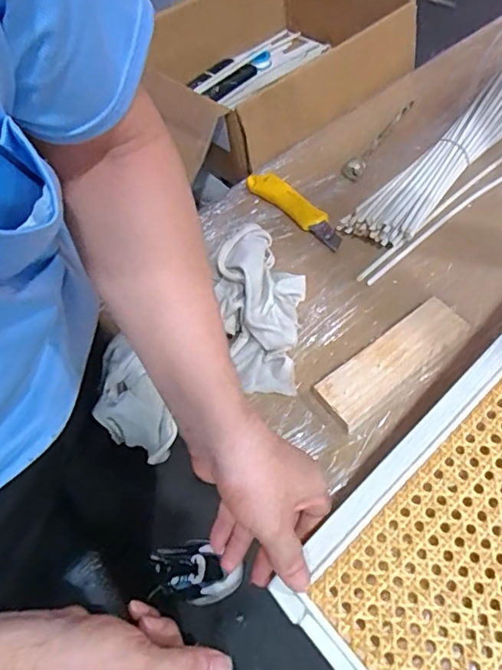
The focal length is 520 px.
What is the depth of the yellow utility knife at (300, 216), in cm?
66.4
